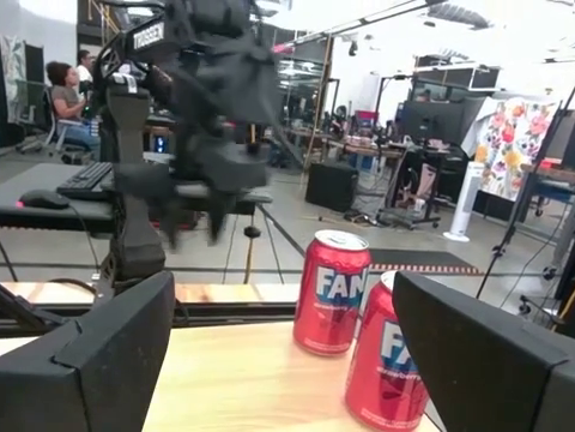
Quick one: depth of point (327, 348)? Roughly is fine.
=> 0.4 metres
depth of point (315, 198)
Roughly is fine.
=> 4.9 metres
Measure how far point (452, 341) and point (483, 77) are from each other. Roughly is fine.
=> 6.0 metres
